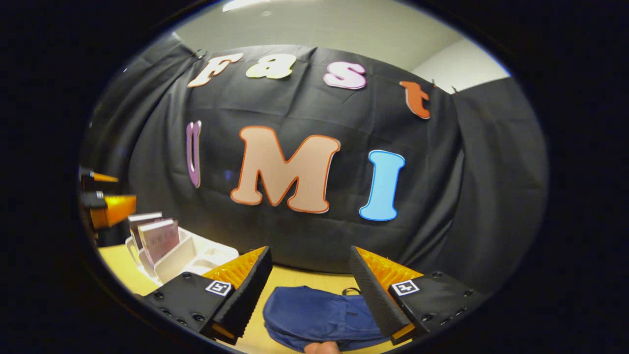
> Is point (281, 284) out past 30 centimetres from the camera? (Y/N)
Y
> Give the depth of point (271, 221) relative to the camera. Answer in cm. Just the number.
56.4
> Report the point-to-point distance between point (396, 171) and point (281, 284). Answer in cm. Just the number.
67.5
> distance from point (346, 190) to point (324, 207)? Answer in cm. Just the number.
10.7
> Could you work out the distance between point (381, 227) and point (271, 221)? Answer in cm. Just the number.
43.1
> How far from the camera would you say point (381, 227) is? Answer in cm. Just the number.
56.3
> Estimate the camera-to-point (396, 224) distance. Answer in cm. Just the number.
56.4
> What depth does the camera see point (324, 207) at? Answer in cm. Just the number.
55.3
